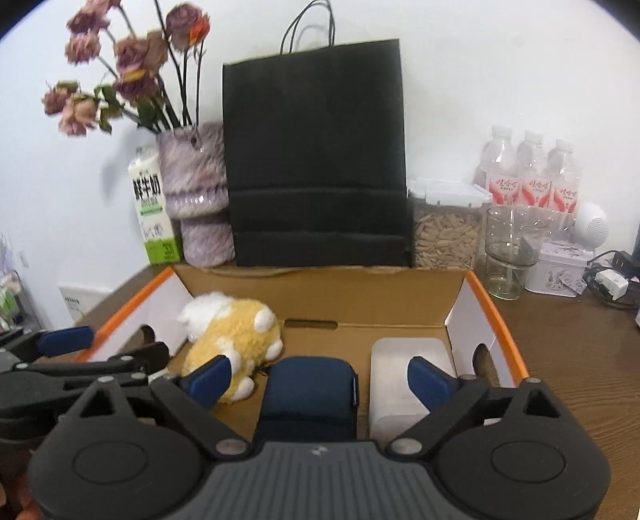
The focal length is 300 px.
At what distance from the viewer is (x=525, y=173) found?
1.176ft

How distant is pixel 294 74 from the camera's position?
31.8 cm

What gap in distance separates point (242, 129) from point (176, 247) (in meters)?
0.27

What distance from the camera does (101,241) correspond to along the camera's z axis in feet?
2.27

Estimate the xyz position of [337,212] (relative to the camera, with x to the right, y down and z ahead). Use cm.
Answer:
(2.3, -10.3, 39.4)

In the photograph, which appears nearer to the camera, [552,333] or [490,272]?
[552,333]

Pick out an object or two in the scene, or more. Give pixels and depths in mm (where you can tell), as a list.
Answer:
- navy blue pouch (310,394): 209 mm
- glass (510,256)
- white block (405,359)
- open cardboard box (376,296): 302 mm
- black paper bag (316,160): 368 mm
- milk carton (154,212): 480 mm

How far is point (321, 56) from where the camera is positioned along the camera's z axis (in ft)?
0.98

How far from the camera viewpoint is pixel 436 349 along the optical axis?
8.79 inches

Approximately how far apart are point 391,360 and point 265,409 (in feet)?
0.33

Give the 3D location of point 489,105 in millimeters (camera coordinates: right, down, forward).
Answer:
(270, -293, 353)

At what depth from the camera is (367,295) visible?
0.992ft

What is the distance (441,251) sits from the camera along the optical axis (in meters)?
0.39

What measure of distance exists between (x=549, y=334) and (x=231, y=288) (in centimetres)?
37.9

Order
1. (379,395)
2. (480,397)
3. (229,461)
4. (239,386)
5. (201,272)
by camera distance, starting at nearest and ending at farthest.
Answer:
(229,461) < (480,397) < (379,395) < (239,386) < (201,272)

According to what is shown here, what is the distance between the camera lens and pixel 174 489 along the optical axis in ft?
0.13

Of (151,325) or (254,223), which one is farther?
(254,223)

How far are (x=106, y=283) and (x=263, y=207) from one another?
70.6 cm
